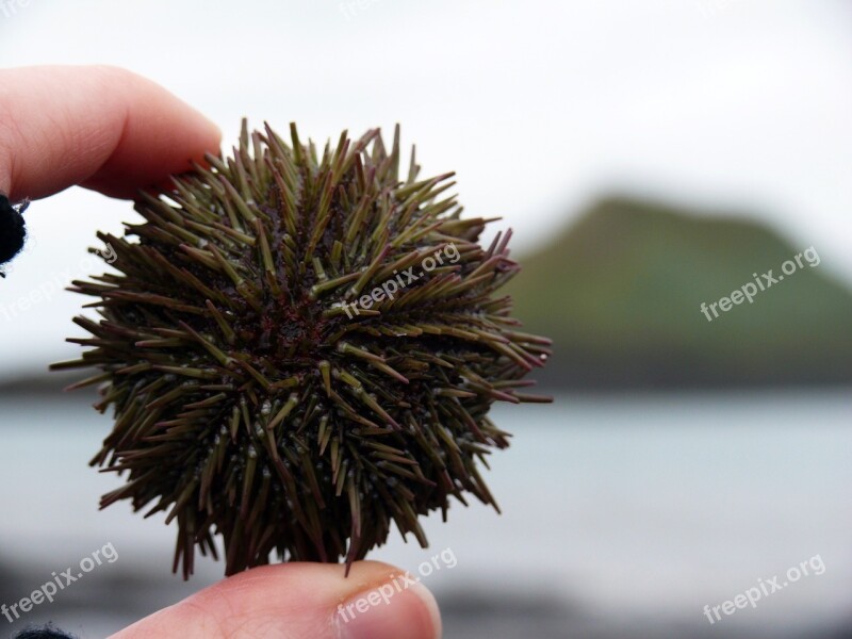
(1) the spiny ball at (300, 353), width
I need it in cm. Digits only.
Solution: 5.8
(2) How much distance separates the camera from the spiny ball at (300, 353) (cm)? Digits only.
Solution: 14.9
